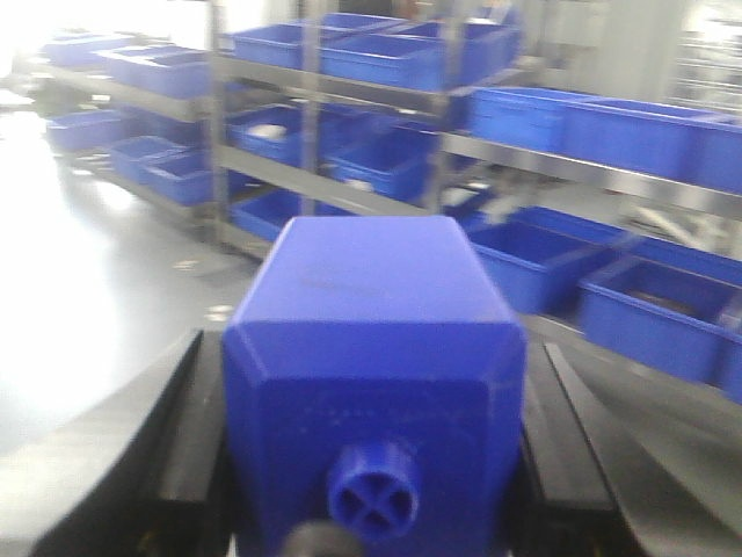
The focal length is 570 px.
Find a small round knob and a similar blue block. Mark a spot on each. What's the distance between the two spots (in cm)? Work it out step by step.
Small round knob: at (373, 498), depth: about 7.6 cm
Similar blue block: at (371, 325), depth: about 8.0 cm
Offset across the image: about 2.2 cm
Depth offset = 8.0 - 7.6 = 0.4 cm
Total distance = sqrt(offset across the image^2 + depth offset^2) = sqrt(2.2^2 + 0.4^2) = 2.2 cm
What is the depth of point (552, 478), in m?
0.077
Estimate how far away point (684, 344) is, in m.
1.464
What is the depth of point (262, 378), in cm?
7.5
